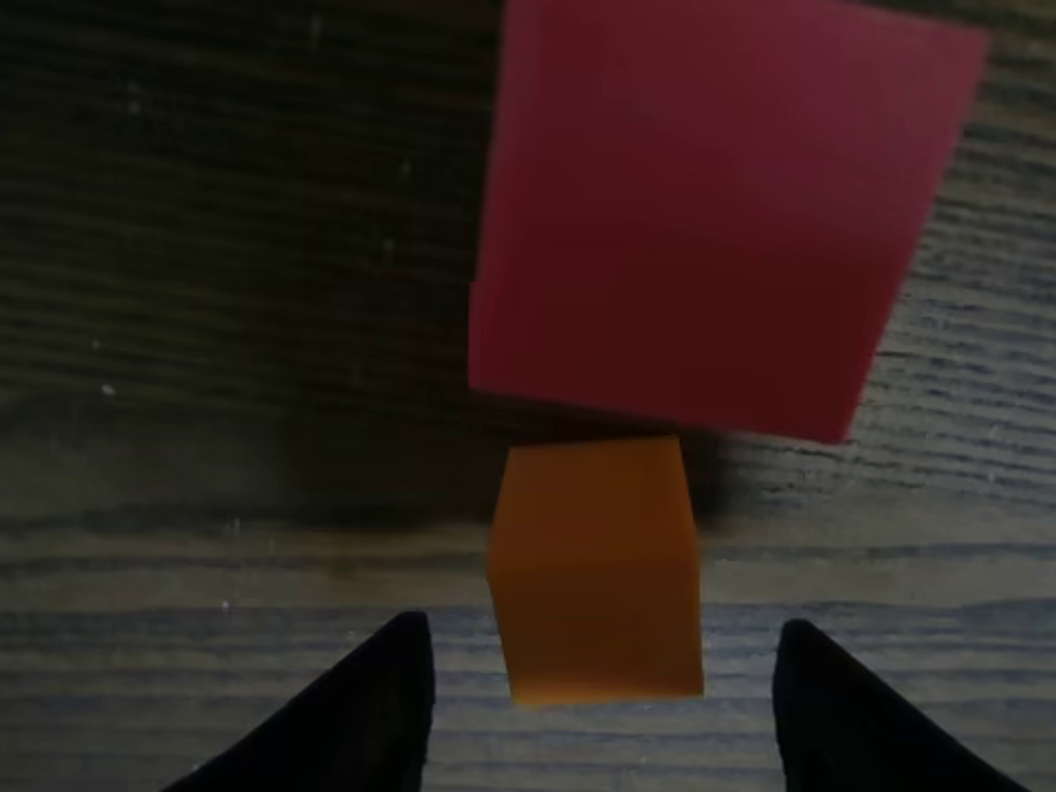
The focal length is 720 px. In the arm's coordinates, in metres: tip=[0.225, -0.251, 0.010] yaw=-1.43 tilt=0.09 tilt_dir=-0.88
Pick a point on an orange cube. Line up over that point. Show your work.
Orange cube: at (597, 566)
Going straight down, the gripper lands at: (595, 661)
Error right in the picture ≈ 0.000 m
Error up in the picture ≈ 0.019 m
Picture right, in the arm's axes = (cos(yaw), sin(yaw)) = (cos(-1.43), sin(-1.43)) = (0.140, -0.990)
Picture up, in the arm's axes = (-sin(yaw), cos(yaw)) = (0.990, 0.140)
Move = error right × picture right + error up × picture up = 0.000 × (0.140, -0.990) + 0.019 × (0.990, 0.140) = (0.019, 0.003) m
Goal = tip + move = (0.225, -0.251) + (0.019, 0.003) = (0.244, -0.248) m
Distance to move = √(0.019² + 0.003²) = 0.019 m
Already lined up (within 0.02 m)? 0.019 < 0.02, so yes
